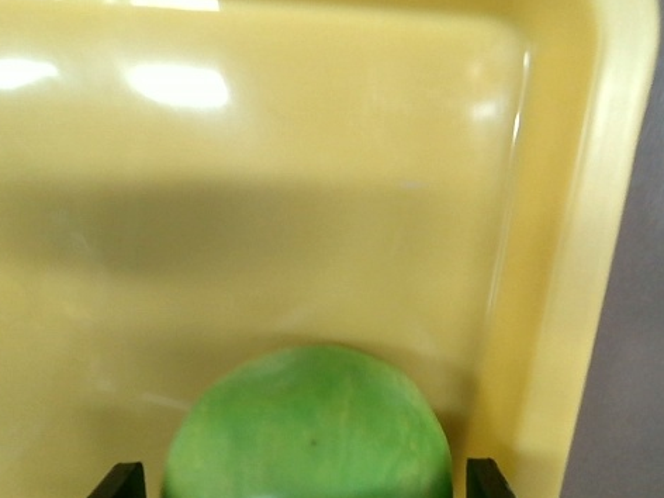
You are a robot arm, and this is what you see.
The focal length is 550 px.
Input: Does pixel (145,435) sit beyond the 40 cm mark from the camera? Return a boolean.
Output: False
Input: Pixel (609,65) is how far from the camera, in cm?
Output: ~12.3 cm
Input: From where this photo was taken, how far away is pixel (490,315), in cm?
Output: ~16.3 cm
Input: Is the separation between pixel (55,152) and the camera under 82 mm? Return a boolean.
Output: False
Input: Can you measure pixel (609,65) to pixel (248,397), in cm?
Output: ~11.4 cm
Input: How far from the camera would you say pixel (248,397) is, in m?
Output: ~0.132 m
